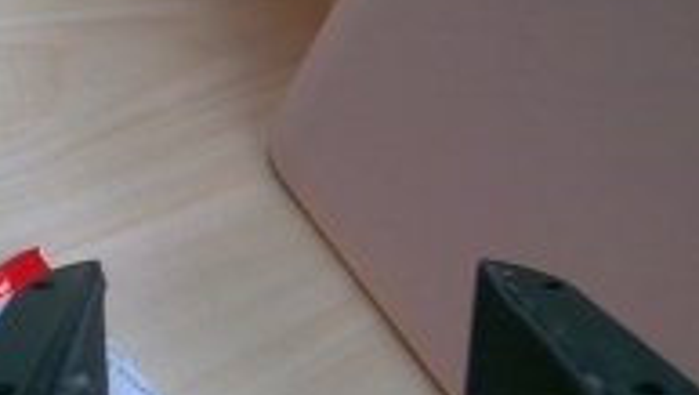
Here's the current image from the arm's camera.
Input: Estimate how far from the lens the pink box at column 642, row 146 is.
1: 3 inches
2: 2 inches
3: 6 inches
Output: 3
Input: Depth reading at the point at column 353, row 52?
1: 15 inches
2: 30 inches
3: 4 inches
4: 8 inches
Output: 4
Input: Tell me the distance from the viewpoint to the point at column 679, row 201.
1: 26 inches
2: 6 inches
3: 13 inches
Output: 2
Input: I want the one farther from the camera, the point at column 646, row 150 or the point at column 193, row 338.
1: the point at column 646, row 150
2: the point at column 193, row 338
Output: 2
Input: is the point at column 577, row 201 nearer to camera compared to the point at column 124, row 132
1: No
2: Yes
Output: 2
